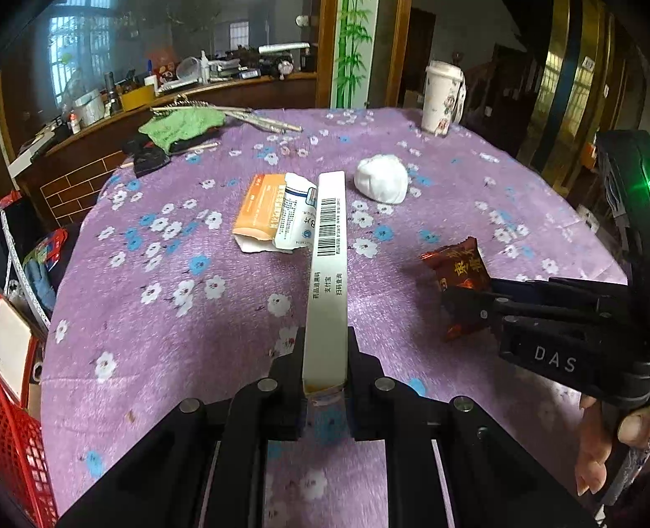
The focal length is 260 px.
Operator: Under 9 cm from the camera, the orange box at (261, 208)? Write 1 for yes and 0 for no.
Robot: 0
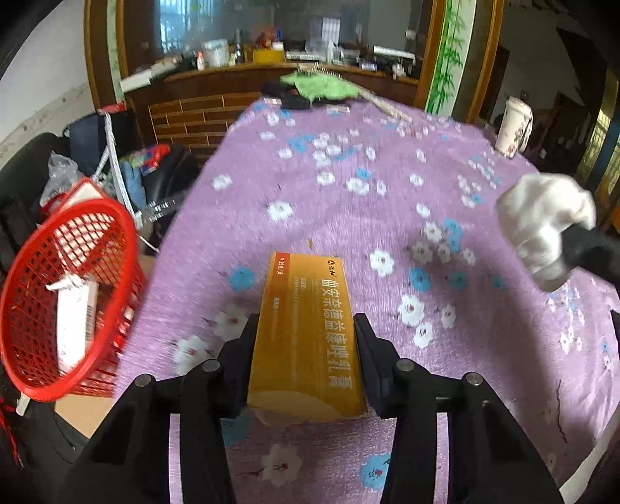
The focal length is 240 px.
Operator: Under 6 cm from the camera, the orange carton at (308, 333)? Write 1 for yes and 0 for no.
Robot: 0
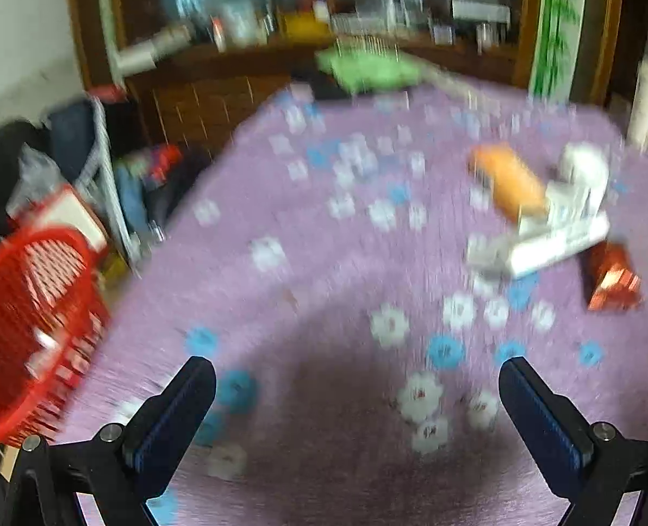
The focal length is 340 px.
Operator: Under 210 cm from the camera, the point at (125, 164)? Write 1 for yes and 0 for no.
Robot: 1
